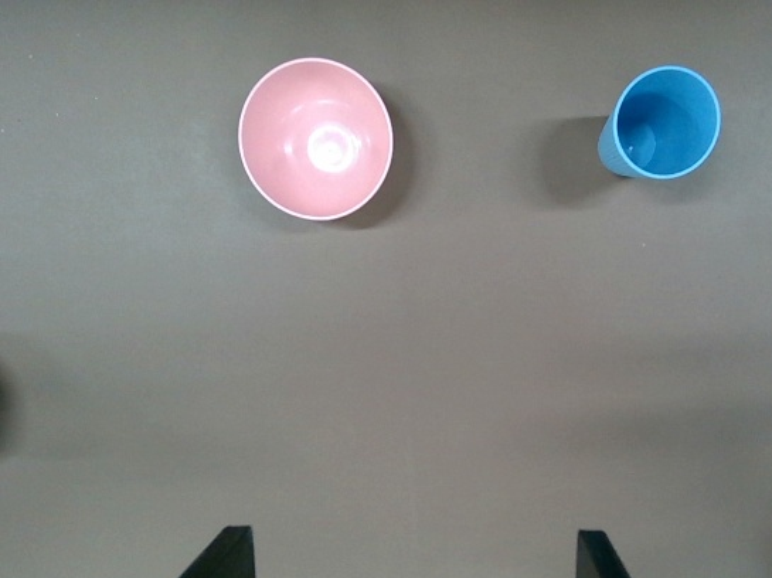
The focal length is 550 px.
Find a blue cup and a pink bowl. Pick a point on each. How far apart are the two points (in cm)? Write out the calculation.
Blue cup: pixel (662, 128), depth ≈ 50.4 cm
Pink bowl: pixel (316, 133), depth ≈ 51.4 cm
Offset in the image plane ≈ 32.2 cm
Depth offset = 51.4 - 50.4 = 1.0 cm
Distance = sqrt(offset in the image plane^2 + depth offset^2) = sqrt(32.2^2 + 1.0^2) = 32.2 cm
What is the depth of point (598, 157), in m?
0.527
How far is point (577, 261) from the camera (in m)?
0.544
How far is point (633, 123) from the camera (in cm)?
51.9
